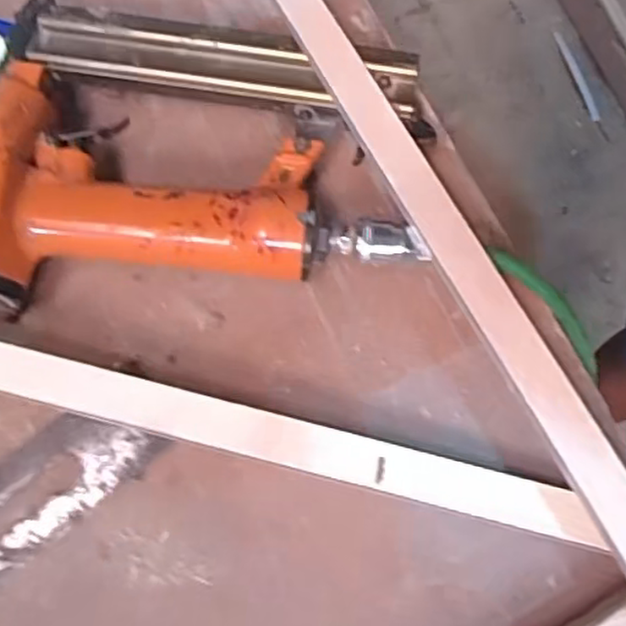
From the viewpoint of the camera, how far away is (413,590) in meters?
0.302

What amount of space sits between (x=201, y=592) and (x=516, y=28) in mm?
1384

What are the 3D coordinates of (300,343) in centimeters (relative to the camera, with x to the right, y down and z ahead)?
(-0.6, 1.4, 33.1)

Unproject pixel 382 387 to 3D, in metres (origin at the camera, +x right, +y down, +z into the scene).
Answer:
(0.033, 0.034, 0.324)

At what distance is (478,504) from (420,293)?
0.102m

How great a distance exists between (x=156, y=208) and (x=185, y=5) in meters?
0.156

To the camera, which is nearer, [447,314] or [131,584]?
[131,584]

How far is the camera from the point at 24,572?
0.300 m

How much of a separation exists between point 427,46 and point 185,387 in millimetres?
1239

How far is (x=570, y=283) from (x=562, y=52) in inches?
20.09

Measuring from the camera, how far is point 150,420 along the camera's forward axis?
0.295 m

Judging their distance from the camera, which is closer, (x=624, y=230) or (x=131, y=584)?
(x=131, y=584)

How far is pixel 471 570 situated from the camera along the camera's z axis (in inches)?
12.15

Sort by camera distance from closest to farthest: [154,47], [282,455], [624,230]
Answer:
[282,455] < [154,47] < [624,230]

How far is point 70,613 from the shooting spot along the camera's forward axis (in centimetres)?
29.7

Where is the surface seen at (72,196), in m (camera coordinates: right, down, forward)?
(-0.114, -0.055, 0.308)

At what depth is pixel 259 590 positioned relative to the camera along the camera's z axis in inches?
11.90

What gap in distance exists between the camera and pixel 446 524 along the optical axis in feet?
1.039

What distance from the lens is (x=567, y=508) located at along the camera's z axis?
0.980 feet

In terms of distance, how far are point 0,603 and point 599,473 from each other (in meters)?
0.256

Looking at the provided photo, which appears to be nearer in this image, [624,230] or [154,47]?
[154,47]

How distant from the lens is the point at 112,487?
30.8 cm

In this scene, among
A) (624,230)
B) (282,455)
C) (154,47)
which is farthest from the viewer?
(624,230)
